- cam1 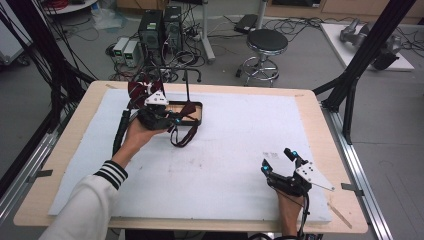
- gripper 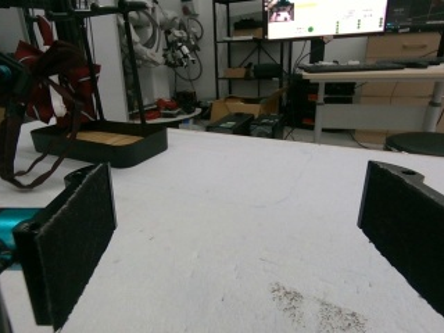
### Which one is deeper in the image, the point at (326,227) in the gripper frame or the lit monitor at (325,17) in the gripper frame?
The lit monitor at (325,17) in the gripper frame.

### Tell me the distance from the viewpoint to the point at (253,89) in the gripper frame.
~3234mm.

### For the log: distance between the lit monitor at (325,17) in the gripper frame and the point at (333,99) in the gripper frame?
~1159mm.

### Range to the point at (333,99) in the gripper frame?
~2620mm.

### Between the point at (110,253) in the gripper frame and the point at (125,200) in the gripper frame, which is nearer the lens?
The point at (110,253) in the gripper frame.

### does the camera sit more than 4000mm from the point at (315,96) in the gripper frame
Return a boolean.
False

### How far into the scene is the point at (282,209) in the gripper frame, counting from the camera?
~266mm.

